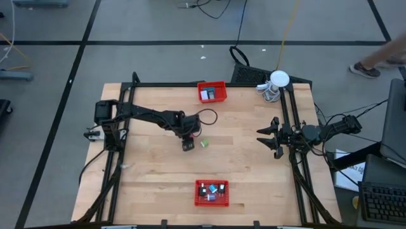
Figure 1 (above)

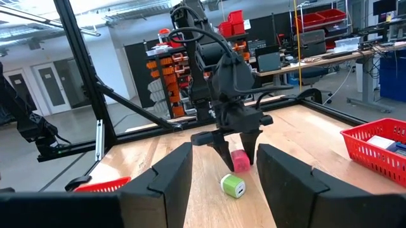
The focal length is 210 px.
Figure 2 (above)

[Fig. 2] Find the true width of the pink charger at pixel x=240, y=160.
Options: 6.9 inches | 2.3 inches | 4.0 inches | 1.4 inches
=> 1.4 inches
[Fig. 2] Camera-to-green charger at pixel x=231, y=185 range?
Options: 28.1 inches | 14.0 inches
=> 14.0 inches
